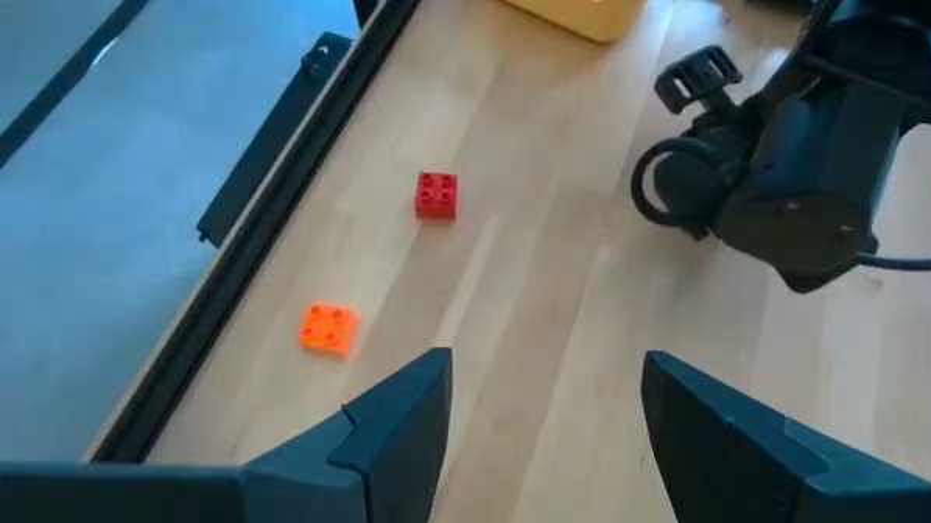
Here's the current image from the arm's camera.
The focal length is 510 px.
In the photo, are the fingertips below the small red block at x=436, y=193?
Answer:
yes
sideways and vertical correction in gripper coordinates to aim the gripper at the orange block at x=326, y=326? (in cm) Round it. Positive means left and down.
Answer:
(14, 9)
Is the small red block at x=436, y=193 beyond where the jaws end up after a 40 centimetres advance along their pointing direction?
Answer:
no
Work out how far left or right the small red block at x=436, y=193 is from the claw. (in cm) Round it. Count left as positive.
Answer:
6
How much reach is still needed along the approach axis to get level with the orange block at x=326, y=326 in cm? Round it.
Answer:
23
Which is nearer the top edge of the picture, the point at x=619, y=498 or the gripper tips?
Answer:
the gripper tips
